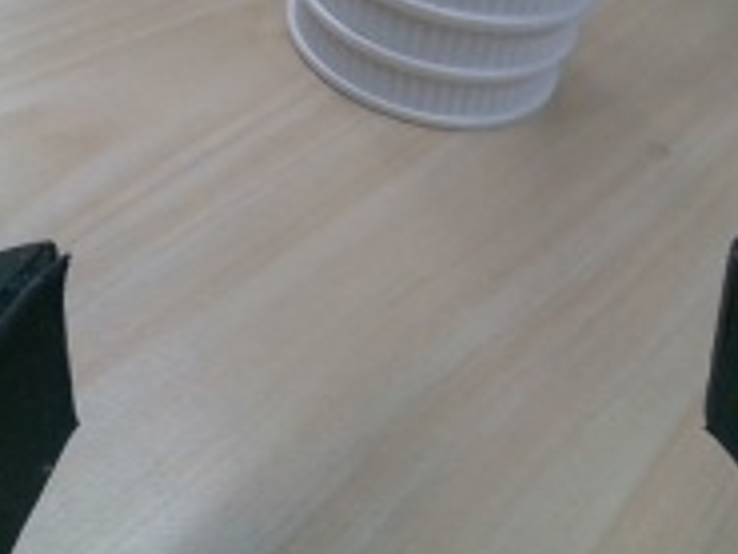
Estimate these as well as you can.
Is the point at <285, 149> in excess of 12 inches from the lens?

No

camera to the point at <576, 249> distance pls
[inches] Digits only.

8.1

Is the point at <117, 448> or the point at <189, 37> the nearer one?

point at <117, 448>

